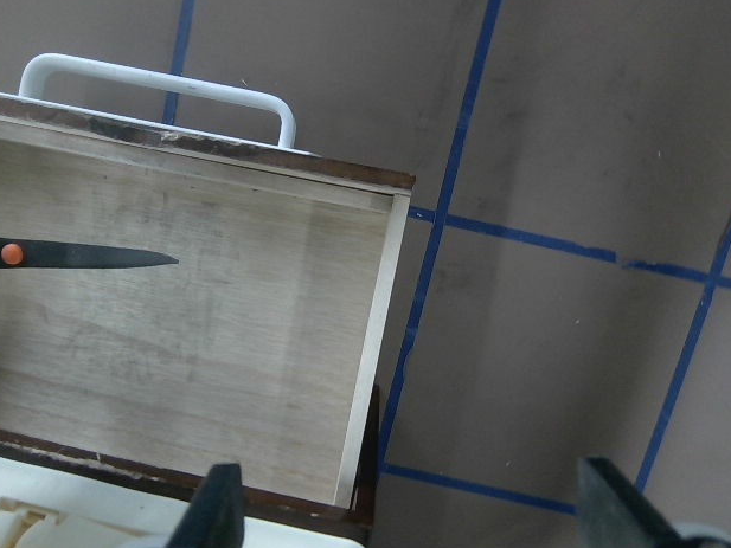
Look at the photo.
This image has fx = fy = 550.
Depth reading at point (507, 245)? Roughly is fine.
Answer:
That's 47 centimeters.
Can you tell how far point (551, 96) is from the camera? Roughly is fine.
Answer:
Estimated at 44 centimeters.
Which of point (11, 384) and point (14, 25) is at the greater distance from the camera?
Answer:
The farther one is point (14, 25).
What's the depth of point (130, 43) in this frame? Roughly is fine.
Answer:
Roughly 45 centimeters.
